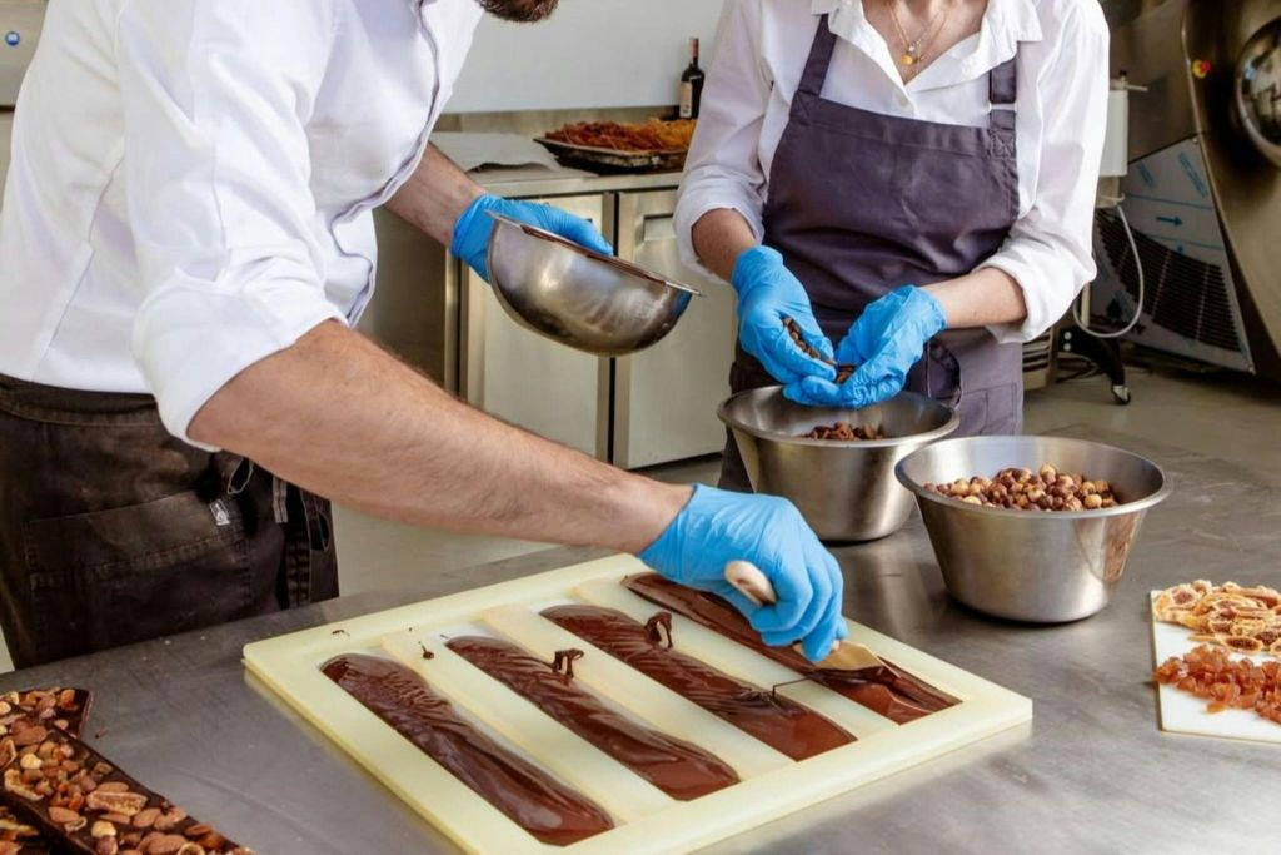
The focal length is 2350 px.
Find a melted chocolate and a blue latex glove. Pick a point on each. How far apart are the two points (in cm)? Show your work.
Melted chocolate: at (846, 684), depth ≈ 208.9 cm
Blue latex glove: at (767, 551), depth ≈ 198.4 cm
Gap in the image plane ≈ 14.4 cm
Depth gap = 208.9 - 198.4 = 10.5 cm
Total distance = √(gap in the image plane² + depth gap²) = √(14.4² + 10.5²) = 17.8 cm
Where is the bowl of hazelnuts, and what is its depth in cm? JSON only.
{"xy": [1031, 521], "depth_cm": 216.2}
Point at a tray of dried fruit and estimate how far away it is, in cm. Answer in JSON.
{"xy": [622, 145], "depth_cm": 447.6}
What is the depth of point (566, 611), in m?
2.223
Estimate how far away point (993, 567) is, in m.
2.214
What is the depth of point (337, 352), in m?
1.843
